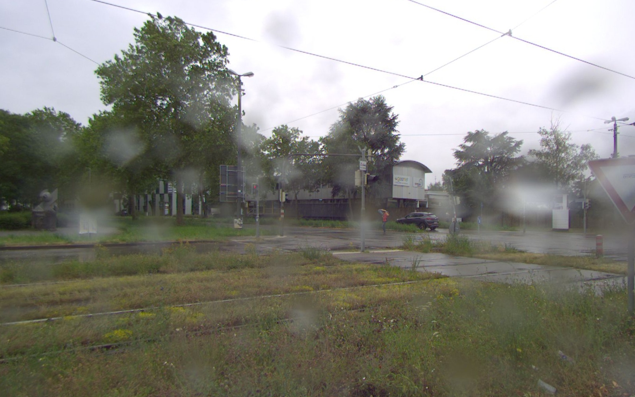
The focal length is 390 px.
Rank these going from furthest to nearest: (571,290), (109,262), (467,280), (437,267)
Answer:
(437,267) > (109,262) > (467,280) > (571,290)

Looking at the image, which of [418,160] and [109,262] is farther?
[418,160]

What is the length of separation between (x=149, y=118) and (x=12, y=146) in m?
19.0

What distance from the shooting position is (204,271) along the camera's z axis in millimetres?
8639

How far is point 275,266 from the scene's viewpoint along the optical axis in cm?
965

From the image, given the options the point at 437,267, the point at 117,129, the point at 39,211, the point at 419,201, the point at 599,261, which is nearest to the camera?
the point at 437,267

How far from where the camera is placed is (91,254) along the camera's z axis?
8.97 m

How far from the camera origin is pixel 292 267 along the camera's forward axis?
31.1 feet

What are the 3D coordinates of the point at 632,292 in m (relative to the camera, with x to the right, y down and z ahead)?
(4.46, 1.28, 5.49)

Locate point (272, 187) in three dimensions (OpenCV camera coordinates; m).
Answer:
(-7.91, -1.84, 67.65)

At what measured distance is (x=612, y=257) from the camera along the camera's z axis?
12473 millimetres

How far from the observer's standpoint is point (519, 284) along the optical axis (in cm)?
689

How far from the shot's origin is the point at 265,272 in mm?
8743

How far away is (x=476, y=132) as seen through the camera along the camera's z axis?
7726 centimetres

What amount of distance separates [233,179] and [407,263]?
2134 centimetres

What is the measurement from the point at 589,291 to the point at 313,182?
51414 mm

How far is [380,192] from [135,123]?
33571 millimetres

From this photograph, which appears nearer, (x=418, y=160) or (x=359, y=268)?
(x=359, y=268)

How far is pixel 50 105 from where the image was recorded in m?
65.8

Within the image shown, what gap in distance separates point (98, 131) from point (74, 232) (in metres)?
20.7

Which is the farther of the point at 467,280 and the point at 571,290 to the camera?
the point at 467,280

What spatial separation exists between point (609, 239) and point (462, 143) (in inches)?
2607

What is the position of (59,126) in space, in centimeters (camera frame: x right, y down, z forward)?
(-4389, -1179, 6600)
